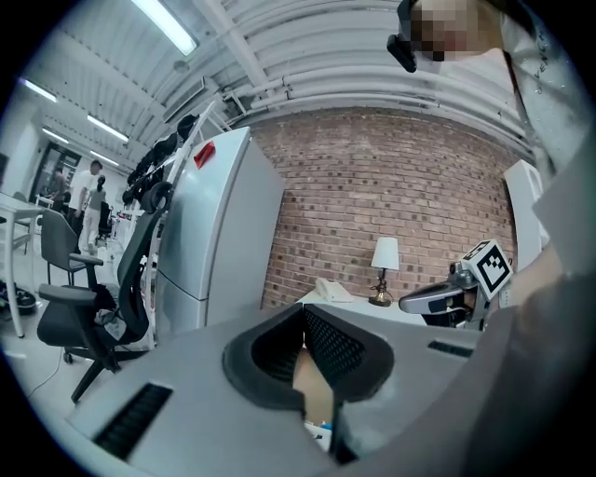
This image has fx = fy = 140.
Depth to pixel (x=357, y=271), please.
(a) 0.472 m (b) 0.871 m
Answer:
(b) 0.871 m
So how far is pixel (x=426, y=234) from pixel (x=183, y=149)?
(a) 4.942 m (b) 1.048 m (c) 2.947 m (d) 1.758 m
Answer:
(d) 1.758 m
is pixel (x=337, y=165) nearer to camera compared to pixel (x=245, y=282)
(a) Yes (b) No
Answer:
(b) No
What's the camera depth reading for pixel (x=373, y=133)?
(a) 0.477 m (b) 1.007 m (c) 0.107 m (d) 0.226 m
Answer:
(b) 1.007 m
Depth to pixel (x=180, y=206), please.
(a) 0.959 m (b) 0.626 m (c) 0.267 m (d) 0.409 m
Answer:
(b) 0.626 m
distance camera pixel (x=183, y=149)
(a) 1.399 m (b) 2.761 m (c) 0.709 m
Answer:
(c) 0.709 m
If I'm looking through this camera, how far away is pixel (x=426, y=234)?
(a) 0.762 m (b) 0.498 m
Answer:
(a) 0.762 m
How far is it from pixel (x=245, y=282) over to pixel (x=373, y=133)?
(a) 3.752 m (b) 1.561 m (c) 2.420 m (d) 1.007 m
Answer:
(b) 1.561 m
